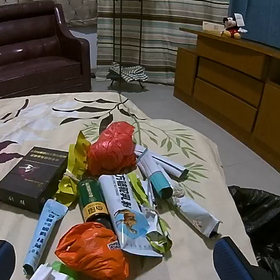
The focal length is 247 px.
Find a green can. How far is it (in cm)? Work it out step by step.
Location: (92, 202)
Endpoints: (80, 209), (105, 202)
Size in the image = sqrt((105 - 80)^2 + (209 - 202)^2) = 26 px
True size ≈ 2.5 cm
Distance from the camera = focal length * true size / size in the image = 247 * 2.5 / 26 = 23.8 cm
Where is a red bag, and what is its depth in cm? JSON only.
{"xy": [112, 148], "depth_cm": 28.1}
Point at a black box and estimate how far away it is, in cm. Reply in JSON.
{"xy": [32, 180], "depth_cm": 25.4}
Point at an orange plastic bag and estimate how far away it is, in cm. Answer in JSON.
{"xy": [94, 254], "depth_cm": 17.0}
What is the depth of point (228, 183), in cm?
122.0
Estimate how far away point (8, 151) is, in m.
0.334
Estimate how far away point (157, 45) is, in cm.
224.0
